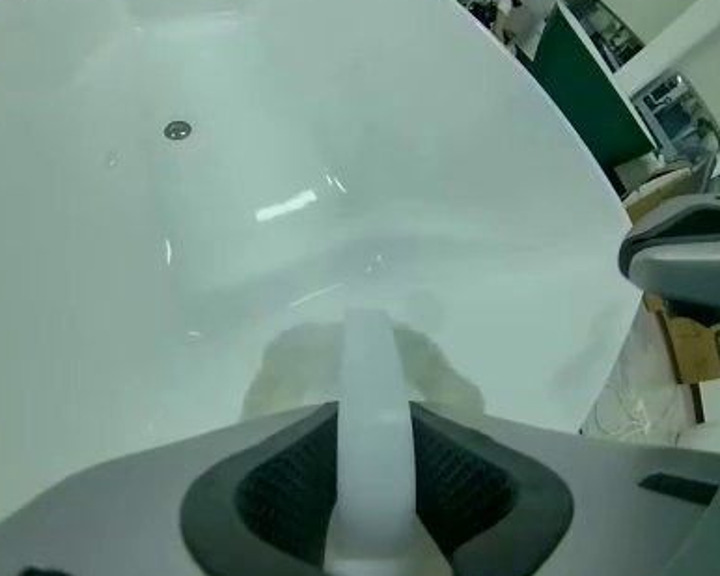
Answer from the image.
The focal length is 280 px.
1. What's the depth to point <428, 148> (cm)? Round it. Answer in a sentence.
It's roughly 48 cm from the lens.
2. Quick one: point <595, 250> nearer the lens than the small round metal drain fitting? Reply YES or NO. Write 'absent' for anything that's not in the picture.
YES
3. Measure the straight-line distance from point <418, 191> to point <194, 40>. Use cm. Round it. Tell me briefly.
About 85 cm.
